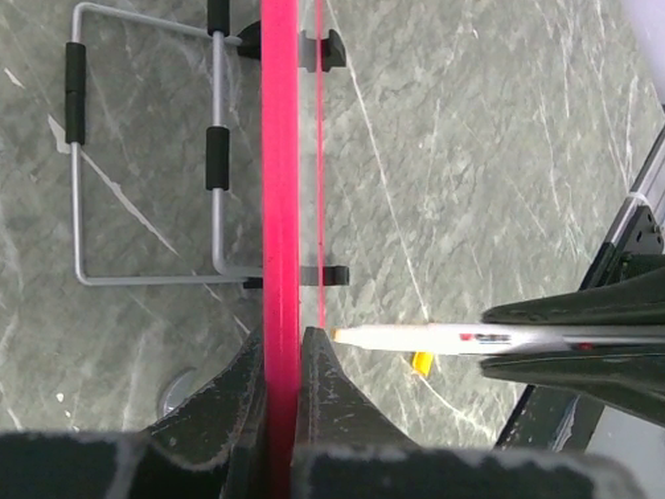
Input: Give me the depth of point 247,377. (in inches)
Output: 4.0 inches
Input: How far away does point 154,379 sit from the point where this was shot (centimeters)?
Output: 32.6 centimeters
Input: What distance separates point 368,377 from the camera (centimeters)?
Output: 42.6 centimeters
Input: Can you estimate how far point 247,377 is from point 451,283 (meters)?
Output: 0.399 meters
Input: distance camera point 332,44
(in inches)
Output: 14.6 inches
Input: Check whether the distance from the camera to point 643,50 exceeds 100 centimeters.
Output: No
